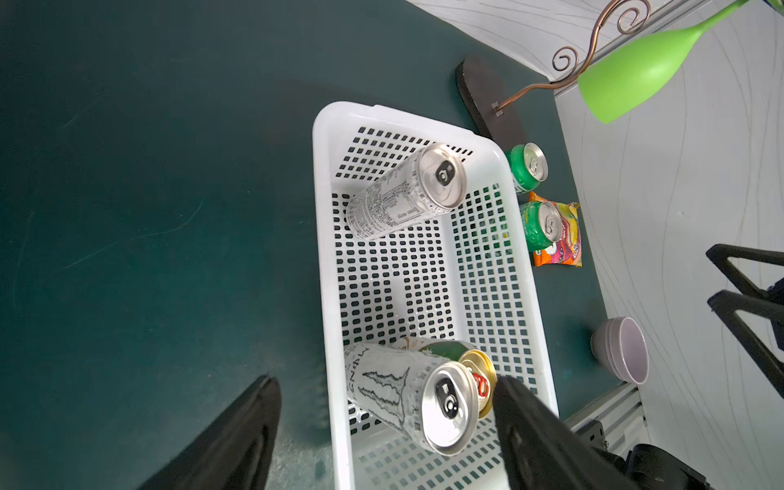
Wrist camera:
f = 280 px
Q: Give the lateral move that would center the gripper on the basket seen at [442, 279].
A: right by 7.6 cm
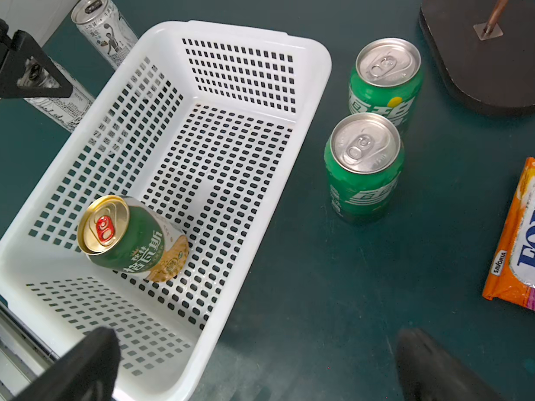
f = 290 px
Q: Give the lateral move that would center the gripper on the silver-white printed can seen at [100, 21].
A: left by 20.4 cm
